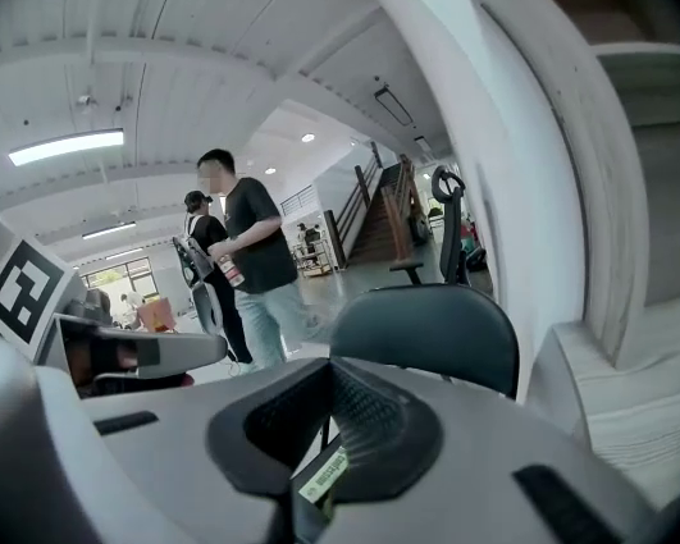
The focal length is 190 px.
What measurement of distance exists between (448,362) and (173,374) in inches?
16.08

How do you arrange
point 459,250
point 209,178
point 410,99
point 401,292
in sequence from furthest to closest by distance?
point 410,99, point 209,178, point 459,250, point 401,292

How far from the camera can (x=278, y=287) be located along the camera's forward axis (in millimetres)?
1030

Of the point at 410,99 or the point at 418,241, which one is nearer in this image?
the point at 410,99

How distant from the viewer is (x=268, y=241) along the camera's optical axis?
38.81 inches

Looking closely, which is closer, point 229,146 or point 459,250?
point 459,250

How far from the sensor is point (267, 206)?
0.916 m

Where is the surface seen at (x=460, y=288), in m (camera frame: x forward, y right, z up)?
(0.339, 0.230, -0.033)

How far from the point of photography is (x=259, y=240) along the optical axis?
93.8 cm

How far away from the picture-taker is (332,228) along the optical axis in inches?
150.17

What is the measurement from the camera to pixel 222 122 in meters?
1.841

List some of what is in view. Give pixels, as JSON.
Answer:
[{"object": "box label", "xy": [324, 476]}]

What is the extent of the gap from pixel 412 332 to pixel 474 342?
0.399 feet

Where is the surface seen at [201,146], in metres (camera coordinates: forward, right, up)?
(2.112, -2.016, 1.839)

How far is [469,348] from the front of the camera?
30.5 centimetres

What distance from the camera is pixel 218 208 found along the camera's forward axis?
9.933 ft

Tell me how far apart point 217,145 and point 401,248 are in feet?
11.004

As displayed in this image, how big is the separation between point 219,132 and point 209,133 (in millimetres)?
144
